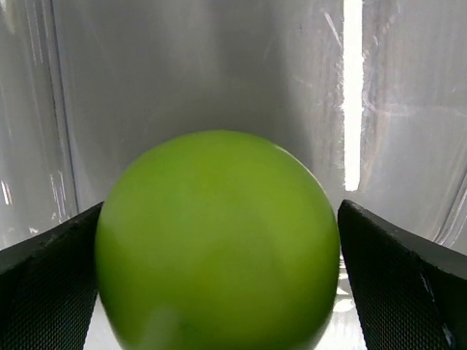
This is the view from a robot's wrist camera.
claw tip to the green fruit distance (meters)	0.050
